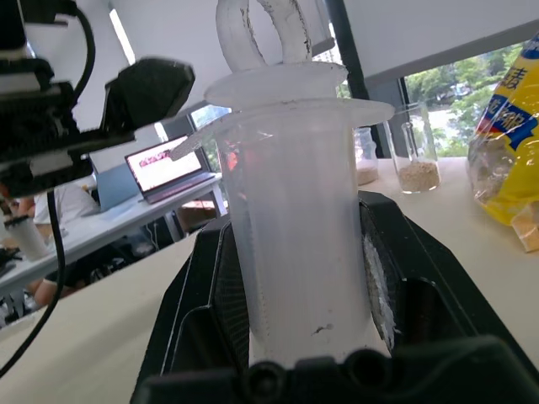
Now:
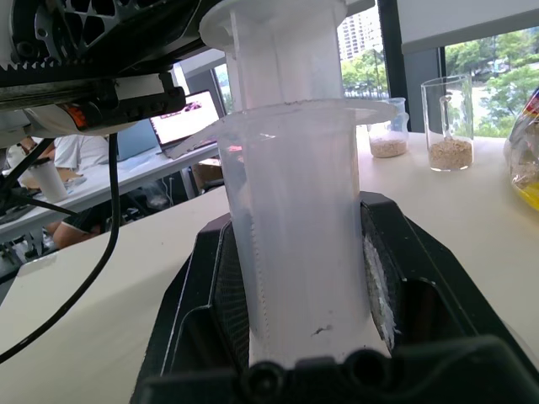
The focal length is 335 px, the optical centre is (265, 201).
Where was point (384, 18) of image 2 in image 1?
[345, 56]
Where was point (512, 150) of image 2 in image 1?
[470, 167]
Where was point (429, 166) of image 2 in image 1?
[401, 189]
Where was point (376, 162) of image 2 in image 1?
hidden
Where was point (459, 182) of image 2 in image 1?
[429, 202]
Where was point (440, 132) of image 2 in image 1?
[406, 156]
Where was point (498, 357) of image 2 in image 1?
on the gripper
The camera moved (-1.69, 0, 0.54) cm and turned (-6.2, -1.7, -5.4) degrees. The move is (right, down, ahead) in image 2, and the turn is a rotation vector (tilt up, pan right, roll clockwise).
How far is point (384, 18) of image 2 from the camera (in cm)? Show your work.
Same point in image 1: (345, 56)
Lens distortion: small
Corrected for the turn = (345, 56) rotated by (6.2, 1.7, 5.4) degrees = (376, 19)
Disparity in x = 376 - 384 = -8 px, too small to triangulate
Depth by eye: about 77.4 cm
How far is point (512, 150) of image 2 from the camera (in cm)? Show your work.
Same point in image 1: (470, 167)
Lens distortion: small
Corrected for the turn = (470, 167) rotated by (6.2, 1.7, 5.4) degrees = (491, 150)
Disparity in x = 491 - 512 = -21 px
Pixels from centre = 491 - 265 = 226 px
Depth = (focal length * move right - pixels from centre * move ahead) / disparity = (335 * (-1.69) - 226 * 0.54) / (-21) = (-566.15 - 122.04) / (-21) = -688.19 / (-21) = 32.8 cm
